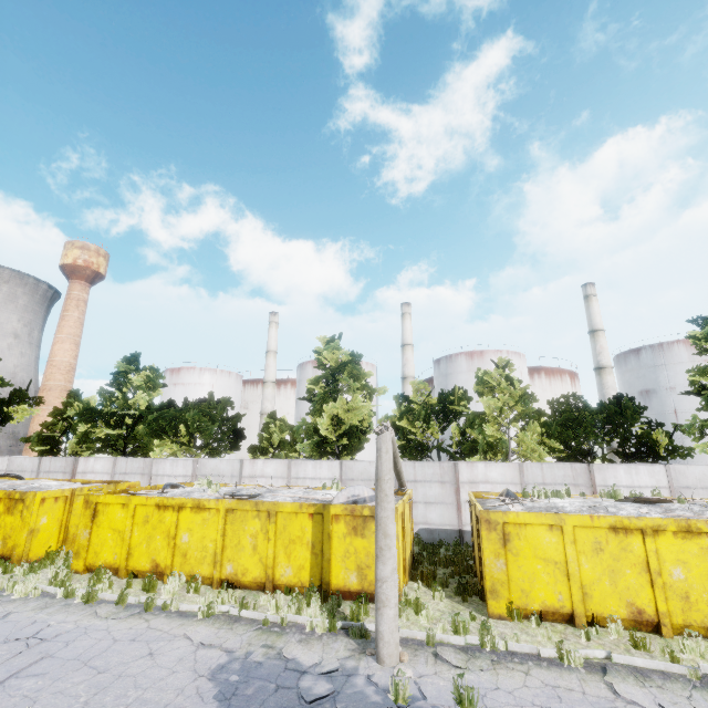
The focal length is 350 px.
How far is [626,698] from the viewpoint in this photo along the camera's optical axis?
6.25 metres

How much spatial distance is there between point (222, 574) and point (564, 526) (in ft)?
33.7

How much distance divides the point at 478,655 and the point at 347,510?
15.2 ft

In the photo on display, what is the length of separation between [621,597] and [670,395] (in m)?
45.6

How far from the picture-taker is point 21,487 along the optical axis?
15625 mm

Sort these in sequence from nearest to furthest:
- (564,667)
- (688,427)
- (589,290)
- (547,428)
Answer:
(564,667) < (547,428) < (688,427) < (589,290)

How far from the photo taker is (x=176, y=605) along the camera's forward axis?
974cm

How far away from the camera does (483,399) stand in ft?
62.4

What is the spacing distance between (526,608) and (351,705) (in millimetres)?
5544

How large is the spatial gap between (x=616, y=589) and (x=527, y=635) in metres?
2.62

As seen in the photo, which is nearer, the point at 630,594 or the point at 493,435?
the point at 630,594

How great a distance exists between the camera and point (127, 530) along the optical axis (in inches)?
489

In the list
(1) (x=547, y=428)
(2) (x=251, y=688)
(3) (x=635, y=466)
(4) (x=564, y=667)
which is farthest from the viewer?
(1) (x=547, y=428)

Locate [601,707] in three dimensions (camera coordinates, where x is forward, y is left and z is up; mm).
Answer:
(6117, -4272, -6108)

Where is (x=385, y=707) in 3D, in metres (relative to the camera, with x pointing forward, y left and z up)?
(5.97, -0.53, -5.96)

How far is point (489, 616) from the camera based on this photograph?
9.32 m

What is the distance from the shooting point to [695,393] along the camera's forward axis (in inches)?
739

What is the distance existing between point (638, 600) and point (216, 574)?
1174 cm

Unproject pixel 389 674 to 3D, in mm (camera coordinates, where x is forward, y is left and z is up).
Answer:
(6867, -697, -6213)

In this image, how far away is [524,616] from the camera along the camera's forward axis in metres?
9.28

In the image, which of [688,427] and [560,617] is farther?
[688,427]

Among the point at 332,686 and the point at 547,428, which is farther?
the point at 547,428

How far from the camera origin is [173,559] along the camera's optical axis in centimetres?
1182
